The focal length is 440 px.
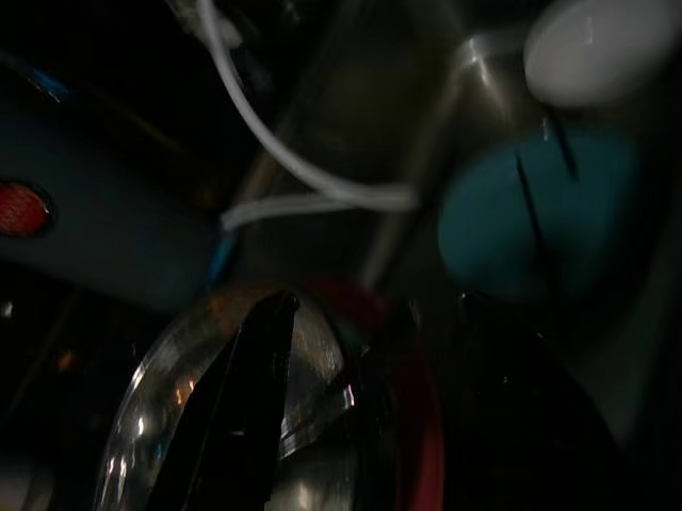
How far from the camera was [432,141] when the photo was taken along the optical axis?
595 mm

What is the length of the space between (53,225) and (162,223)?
0.287 feet

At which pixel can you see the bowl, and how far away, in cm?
(158, 411), 21.0 cm

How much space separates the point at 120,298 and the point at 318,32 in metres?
0.373

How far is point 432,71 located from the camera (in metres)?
0.595

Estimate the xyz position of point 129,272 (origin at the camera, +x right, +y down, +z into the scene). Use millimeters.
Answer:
(-174, 16, 353)

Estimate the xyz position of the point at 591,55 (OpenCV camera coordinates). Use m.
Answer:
(0.275, -0.216, 0.467)

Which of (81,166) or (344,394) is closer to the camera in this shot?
(344,394)

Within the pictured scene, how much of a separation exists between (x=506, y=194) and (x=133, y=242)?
0.389m

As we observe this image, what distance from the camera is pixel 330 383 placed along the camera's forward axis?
5.79 inches

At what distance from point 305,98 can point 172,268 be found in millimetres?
244

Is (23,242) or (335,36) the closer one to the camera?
(23,242)

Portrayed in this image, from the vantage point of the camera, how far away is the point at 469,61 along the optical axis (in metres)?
0.606

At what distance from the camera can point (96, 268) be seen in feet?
1.104

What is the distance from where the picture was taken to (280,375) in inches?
3.46

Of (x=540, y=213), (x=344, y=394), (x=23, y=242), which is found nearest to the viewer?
(x=344, y=394)

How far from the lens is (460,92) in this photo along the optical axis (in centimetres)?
60.4

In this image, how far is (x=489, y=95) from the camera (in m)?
0.587
